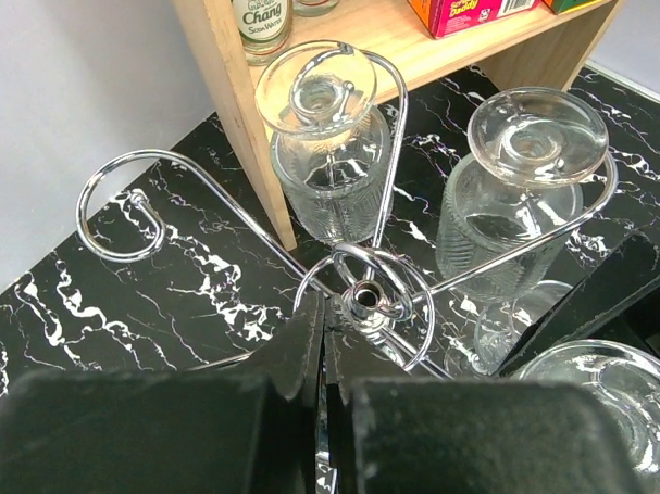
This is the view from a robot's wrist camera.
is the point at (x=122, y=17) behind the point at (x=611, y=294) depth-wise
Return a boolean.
true
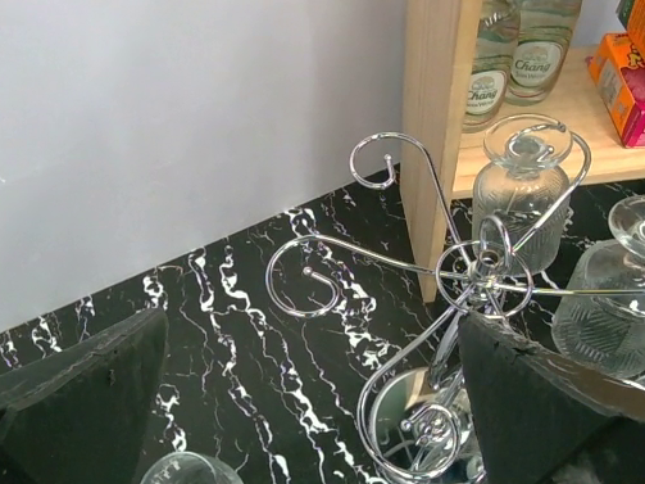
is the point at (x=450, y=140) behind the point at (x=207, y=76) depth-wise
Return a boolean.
false
